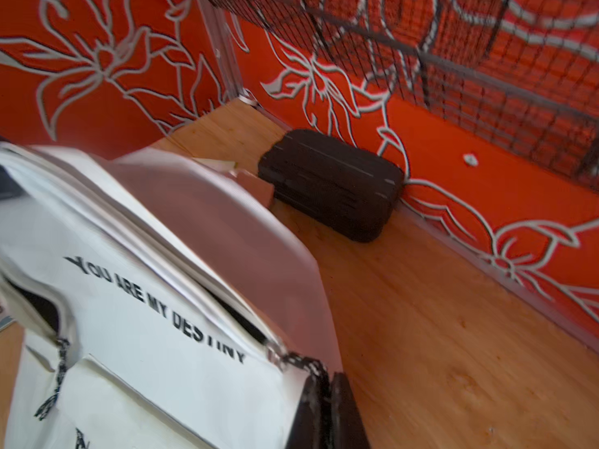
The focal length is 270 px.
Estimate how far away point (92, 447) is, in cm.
23.5
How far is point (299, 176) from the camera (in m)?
0.470
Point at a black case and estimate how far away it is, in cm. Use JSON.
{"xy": [334, 180], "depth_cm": 46.0}
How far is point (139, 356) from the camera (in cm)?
20.2
